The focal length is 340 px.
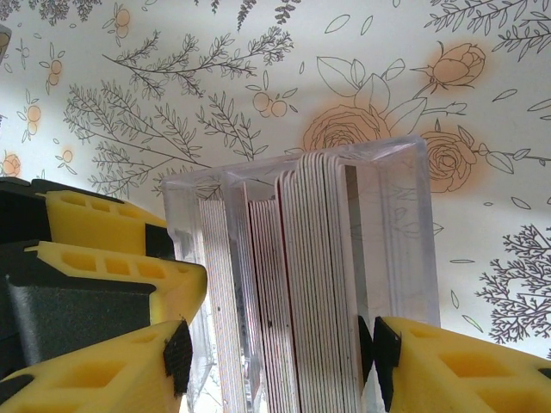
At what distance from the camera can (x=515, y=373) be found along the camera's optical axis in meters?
0.061

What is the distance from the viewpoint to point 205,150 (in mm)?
183

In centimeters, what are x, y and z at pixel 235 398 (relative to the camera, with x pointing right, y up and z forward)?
(-1.6, -7.2, 12.5)

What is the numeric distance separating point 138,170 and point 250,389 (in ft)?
0.453

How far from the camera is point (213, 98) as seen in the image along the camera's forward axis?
0.179 metres

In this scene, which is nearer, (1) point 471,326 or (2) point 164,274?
(2) point 164,274

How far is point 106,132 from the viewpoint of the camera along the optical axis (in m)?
0.207

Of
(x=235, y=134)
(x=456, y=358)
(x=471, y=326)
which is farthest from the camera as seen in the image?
(x=235, y=134)

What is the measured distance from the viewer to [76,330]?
0.095 m

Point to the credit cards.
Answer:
(301, 284)

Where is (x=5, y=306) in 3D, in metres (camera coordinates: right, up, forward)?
(-0.073, -0.027, 0.089)

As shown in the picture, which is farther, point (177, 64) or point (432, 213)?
point (177, 64)

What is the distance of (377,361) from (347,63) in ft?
0.409

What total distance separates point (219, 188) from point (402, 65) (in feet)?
0.312

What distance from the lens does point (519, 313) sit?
0.445 feet

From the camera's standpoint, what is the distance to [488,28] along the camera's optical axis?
0.133 meters

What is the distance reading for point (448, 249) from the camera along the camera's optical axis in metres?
0.143

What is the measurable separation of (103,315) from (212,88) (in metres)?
0.126
